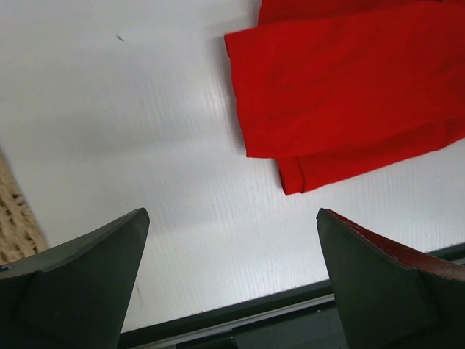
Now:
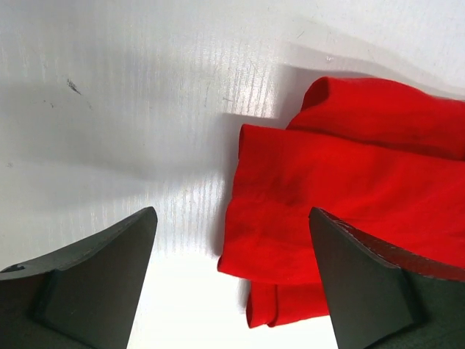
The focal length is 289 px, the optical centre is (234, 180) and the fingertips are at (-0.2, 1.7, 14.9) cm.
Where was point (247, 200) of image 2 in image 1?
[248, 96]
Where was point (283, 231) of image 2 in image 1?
[283, 109]
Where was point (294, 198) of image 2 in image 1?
[280, 77]
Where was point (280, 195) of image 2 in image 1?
[269, 81]
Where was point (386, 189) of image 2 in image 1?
[345, 45]
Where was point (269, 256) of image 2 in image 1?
[281, 133]
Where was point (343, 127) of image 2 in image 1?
[298, 9]
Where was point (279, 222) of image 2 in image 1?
[277, 102]
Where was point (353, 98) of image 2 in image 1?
out of view
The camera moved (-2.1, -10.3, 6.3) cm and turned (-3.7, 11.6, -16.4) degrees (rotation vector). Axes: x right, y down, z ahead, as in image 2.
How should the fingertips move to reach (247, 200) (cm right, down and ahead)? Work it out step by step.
In image 1: (248, 96)
Lens distortion: small
With the camera's turn undone = (248, 96) rotated by (3.7, -11.6, 16.4) degrees = (216, 74)
Shift in y = 74 - 200 = -126 px
Pixels from centre = 74 - 180 = -106 px
Depth = (focal length · move down - pixels from centre · move ahead) / shift = (289 · (-10.3) - (-106) · 6.3) / (-126) = (-2976.7 - (-667.8)) / (-126) = -2308.9 / (-126) = 18.3 cm
Right of the camera = (x - centre x) · depth / focal length = (247 - 234) · 18.3 / 289 = 0.8 cm
Down from the camera = (y - centre y) · depth / focal length = (200 - 180) · 18.3 / 289 = 1.3 cm
Offset = (right, down, depth) - fingertips = (0.8, 1.3, 18.3) - (-0.2, 1.7, 14.9) = (1.0, -0.4, 3.4) cm
Is that point where the fingertips would close? no
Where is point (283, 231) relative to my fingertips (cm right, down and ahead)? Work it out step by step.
In image 1: (283, 109)
Lens distortion: small
With the camera's turn undone = (283, 109) rotated by (3.7, -11.6, 16.4) degrees = (246, 99)
Shift in y = 99 - 231 = -132 px
Pixels from centre = 99 - 180 = -81 px
Depth = (focal length · move down - pixels from centre · move ahead) / shift = (289 · (-10.3) - (-81) · 6.3) / (-132) = (-2976.7 - (-510.3)) / (-132) = -2466.4 / (-132) = 18.7 cm
Right of the camera = (x - centre x) · depth / focal length = (283 - 234) · 18.7 / 289 = 3.2 cm
Down from the camera = (y - centre y) · depth / focal length = (231 - 180) · 18.7 / 289 = 3.3 cm
Offset = (right, down, depth) - fingertips = (3.2, 3.3, 18.7) - (-0.2, 1.7, 14.9) = (3.4, 1.6, 3.8) cm
Is that point where the fingertips would close? no
